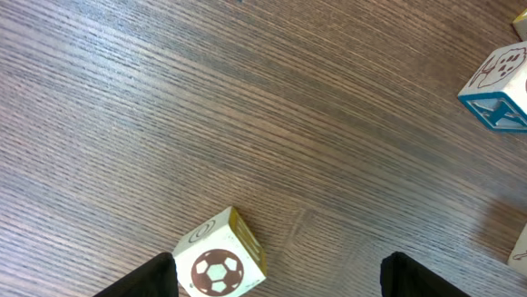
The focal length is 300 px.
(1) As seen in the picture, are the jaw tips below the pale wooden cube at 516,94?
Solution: yes
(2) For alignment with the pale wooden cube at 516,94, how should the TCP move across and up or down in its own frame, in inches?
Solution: 4.0 in to the right, 1.7 in up
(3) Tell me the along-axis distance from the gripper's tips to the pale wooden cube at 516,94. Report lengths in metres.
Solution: approx. 0.056 m
